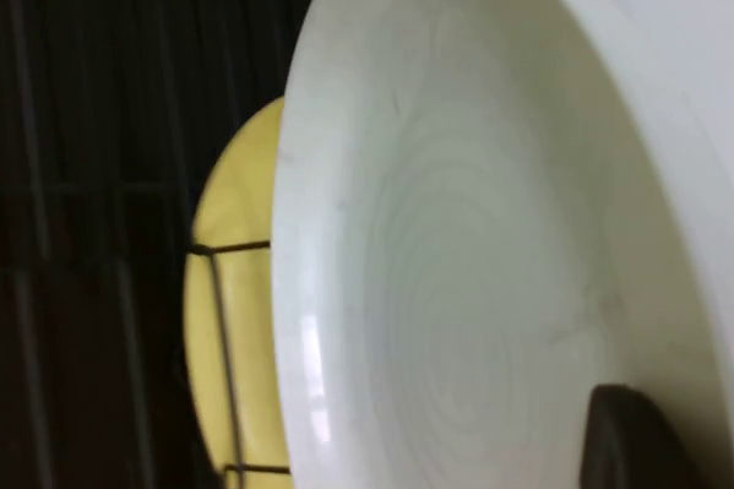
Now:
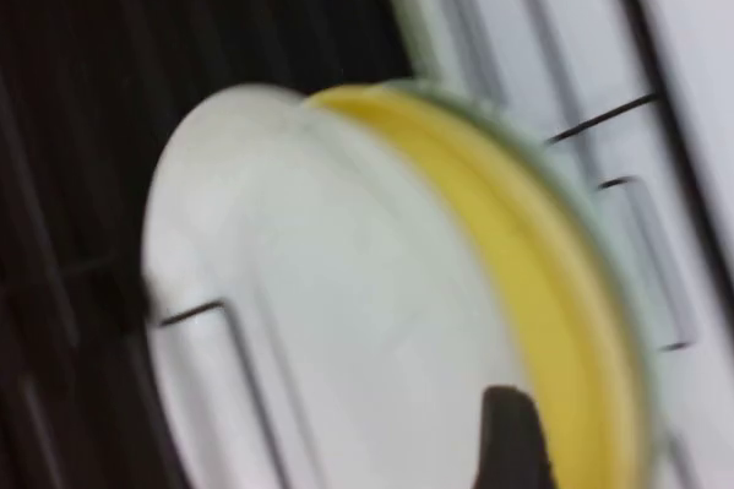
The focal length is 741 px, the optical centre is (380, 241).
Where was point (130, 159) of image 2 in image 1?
[127, 103]
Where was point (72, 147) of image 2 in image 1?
[77, 78]
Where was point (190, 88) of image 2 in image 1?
[197, 51]
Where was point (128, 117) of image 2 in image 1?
[134, 63]
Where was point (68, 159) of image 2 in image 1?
[69, 89]
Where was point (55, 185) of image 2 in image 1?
[53, 110]
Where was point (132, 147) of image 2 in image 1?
[132, 92]
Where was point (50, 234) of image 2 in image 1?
[37, 155]
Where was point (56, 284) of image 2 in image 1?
[32, 204]
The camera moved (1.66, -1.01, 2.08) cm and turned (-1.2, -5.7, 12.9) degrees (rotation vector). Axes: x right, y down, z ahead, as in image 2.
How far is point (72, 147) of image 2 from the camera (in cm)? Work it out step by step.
In image 1: (77, 78)
Lens distortion: small
Corrected for the turn = (77, 78) rotated by (1.2, 5.7, -12.9) degrees = (129, 130)
Shift in x = 129 − 72 = 57 px
Pixels from centre = 129 − 380 = -251 px
Depth = (focal length × move right − pixels from centre × move ahead) / shift = (741 × 1.66 − (-251) × 2.08) / 57 = (1230.06 − (-522.08)) / 57 = 1752.14 / 57 = 30.7 cm
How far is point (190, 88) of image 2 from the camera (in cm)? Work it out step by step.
In image 1: (197, 51)
Lens distortion: small
Corrected for the turn = (197, 51) rotated by (1.2, 5.7, -12.9) degrees = (234, 76)
Shift in x = 234 − 190 = 44 px
Pixels from centre = 234 − 380 = -146 px
Depth = (focal length × move right − pixels from centre × move ahead) / shift = (741 × 1.66 − (-146) × 2.08) / 44 = (1230.06 − (-303.68)) / 44 = 1533.74 / 44 = 34.9 cm
